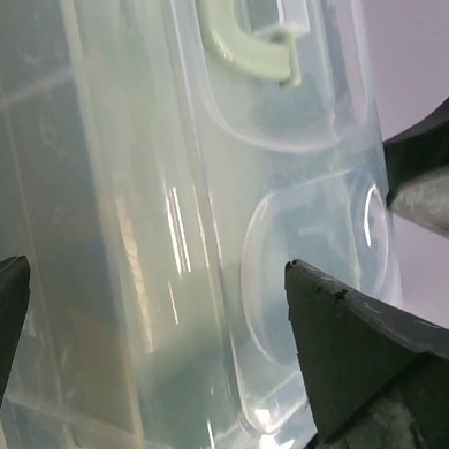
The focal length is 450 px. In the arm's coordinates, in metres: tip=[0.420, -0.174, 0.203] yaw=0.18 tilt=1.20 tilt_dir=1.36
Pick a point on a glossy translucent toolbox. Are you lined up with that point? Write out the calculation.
Glossy translucent toolbox: pixel (80, 103)
Spot straight below the gripper: (154, 268)
Gap right in the picture ≈ -0.035 m
Gap up in the picture ≈ 0.046 m
Picture right, in the arm's axes = (cos(yaw), sin(yaw)) = (cos(0.18), sin(0.18)) = (0.984, 0.179)
Picture up, in the arm's axes = (-sin(yaw), cos(yaw)) = (-0.179, 0.984)
Move = gap right * picture right + gap up * picture up = -0.035 * (0.984, 0.179) + 0.046 * (-0.179, 0.984) = (-0.043, 0.039) m
Goal = tip + move = (0.420, -0.174) + (-0.043, 0.039) = (0.377, -0.135) m
Distance to move = sqrt((-0.043)^2 + 0.039^2) = 0.058 m
Lined up (within 0.02 m)? 0.058 >= 0.02, so no
